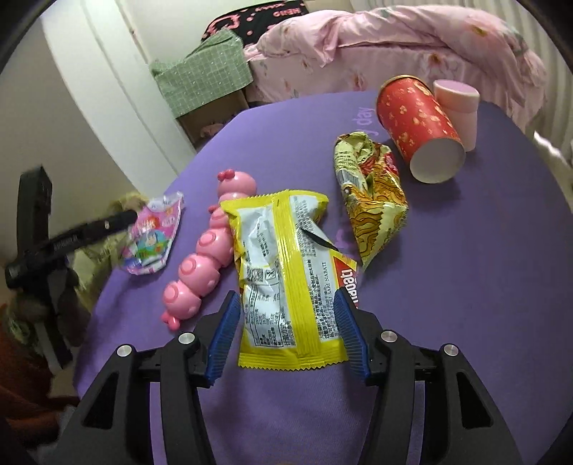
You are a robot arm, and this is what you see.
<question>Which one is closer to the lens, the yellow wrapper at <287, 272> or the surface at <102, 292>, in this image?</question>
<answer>the yellow wrapper at <287, 272></answer>
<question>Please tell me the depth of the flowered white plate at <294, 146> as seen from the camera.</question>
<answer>flowered white plate not found</answer>
